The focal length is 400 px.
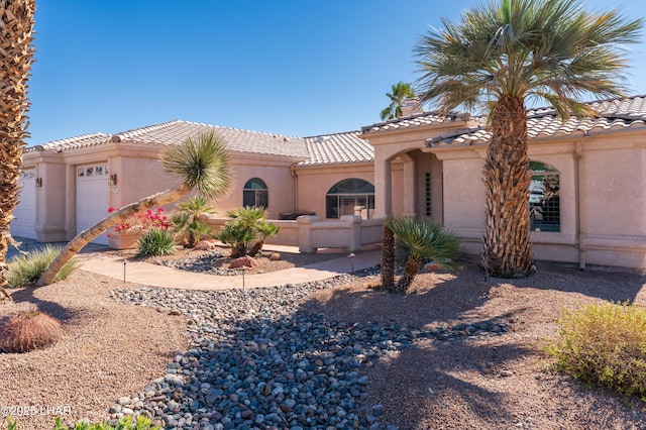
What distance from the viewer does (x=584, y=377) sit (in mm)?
3977

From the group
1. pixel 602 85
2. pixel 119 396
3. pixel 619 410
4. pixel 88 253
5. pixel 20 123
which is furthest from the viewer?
pixel 88 253

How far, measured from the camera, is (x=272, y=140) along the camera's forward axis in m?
25.7

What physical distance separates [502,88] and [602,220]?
464 cm

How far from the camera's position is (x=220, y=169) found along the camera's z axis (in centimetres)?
872

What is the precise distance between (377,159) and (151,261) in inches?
373

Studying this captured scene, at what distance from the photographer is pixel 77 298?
7.31 metres

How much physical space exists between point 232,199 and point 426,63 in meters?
12.6

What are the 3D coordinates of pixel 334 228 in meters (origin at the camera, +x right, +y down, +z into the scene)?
(0.42, 0.49, 14.35)

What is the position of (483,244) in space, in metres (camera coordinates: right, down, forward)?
(3.89, 0.72, 9.69)

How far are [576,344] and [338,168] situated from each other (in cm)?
1733

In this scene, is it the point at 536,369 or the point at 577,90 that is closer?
the point at 536,369

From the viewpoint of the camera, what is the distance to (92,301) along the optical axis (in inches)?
281

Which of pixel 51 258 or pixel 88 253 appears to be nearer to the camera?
pixel 51 258

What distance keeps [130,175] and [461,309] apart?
1394cm

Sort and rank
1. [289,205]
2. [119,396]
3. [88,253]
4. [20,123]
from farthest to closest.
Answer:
[289,205] > [88,253] > [20,123] > [119,396]

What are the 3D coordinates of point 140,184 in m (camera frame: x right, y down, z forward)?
(-7.46, -1.26, 16.42)

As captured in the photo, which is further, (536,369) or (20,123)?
(20,123)

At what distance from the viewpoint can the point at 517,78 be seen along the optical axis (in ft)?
28.7

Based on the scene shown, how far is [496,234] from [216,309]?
253 inches

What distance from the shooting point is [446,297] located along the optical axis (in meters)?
7.68

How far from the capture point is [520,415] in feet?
11.7

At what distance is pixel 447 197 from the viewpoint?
12.9 meters
